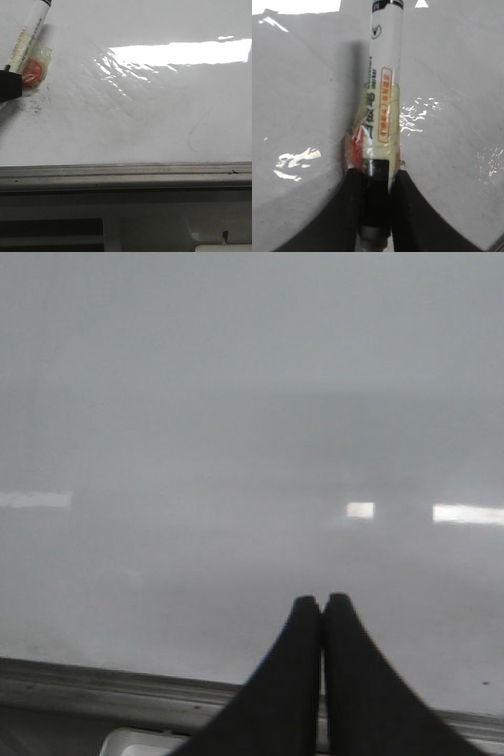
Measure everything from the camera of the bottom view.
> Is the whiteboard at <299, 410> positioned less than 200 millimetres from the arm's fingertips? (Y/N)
Y
